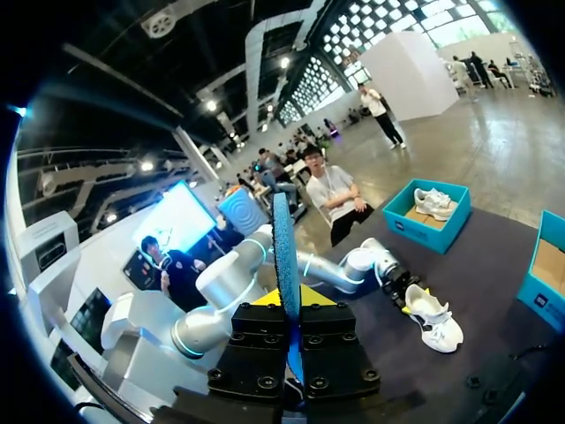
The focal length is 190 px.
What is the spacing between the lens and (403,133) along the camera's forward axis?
4.154 meters

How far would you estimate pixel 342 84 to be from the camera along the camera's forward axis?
5.839 meters

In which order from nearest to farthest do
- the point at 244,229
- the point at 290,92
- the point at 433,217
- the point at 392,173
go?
the point at 433,217 < the point at 392,173 < the point at 244,229 < the point at 290,92

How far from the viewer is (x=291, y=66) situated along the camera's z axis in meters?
5.418

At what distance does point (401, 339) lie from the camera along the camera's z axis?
44.9 cm

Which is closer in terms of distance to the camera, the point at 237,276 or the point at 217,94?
the point at 237,276

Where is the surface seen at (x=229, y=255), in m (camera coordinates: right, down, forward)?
(-0.160, 0.095, 0.432)

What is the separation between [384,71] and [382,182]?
4.311 metres

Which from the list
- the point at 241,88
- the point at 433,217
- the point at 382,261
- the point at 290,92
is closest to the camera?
the point at 382,261

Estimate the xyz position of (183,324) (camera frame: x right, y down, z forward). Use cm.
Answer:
(-29.0, 27.9, 35.8)

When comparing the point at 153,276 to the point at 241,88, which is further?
the point at 241,88

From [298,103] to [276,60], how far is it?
7.110ft

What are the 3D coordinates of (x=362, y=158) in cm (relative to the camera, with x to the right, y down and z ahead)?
(175.8, -152.9, 446.7)

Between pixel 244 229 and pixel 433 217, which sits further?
pixel 244 229

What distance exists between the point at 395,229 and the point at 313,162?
1181 mm

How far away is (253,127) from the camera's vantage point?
6.682 meters

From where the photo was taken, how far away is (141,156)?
166.08 inches

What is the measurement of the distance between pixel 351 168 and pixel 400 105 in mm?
3225

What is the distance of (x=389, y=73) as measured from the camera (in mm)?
3937

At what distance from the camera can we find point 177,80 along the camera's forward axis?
3.108 meters

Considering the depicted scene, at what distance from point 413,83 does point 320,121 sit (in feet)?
13.441

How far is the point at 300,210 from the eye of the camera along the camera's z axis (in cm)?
389.3

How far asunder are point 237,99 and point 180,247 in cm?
614.9
